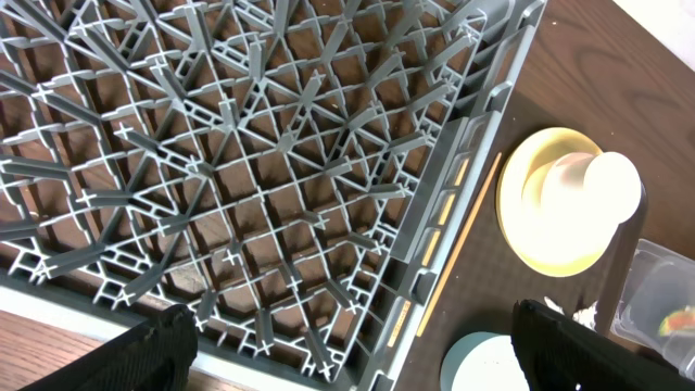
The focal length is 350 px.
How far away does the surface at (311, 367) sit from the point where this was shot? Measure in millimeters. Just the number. 357
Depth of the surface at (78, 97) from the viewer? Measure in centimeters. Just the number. 31.6
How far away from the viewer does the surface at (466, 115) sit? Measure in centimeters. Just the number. 38.0
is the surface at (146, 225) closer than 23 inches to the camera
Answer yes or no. yes
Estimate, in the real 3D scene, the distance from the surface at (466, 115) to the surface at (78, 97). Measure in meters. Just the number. 0.377
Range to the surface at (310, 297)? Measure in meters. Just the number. 0.357
